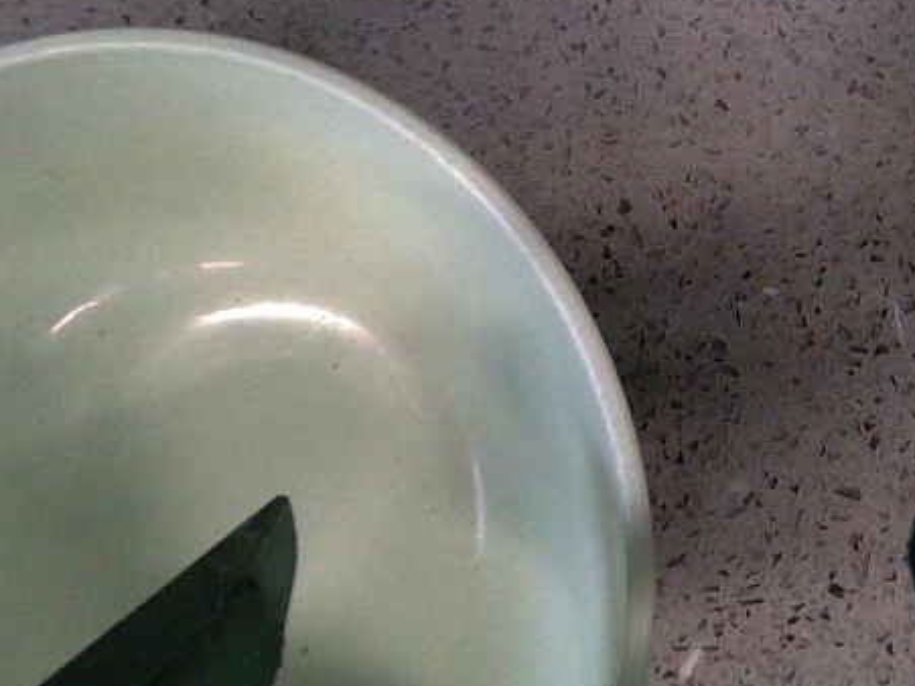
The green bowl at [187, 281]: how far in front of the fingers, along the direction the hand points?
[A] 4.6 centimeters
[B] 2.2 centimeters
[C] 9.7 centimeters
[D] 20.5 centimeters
A
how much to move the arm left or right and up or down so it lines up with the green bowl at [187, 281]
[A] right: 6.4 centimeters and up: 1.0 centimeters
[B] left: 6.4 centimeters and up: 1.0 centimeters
B
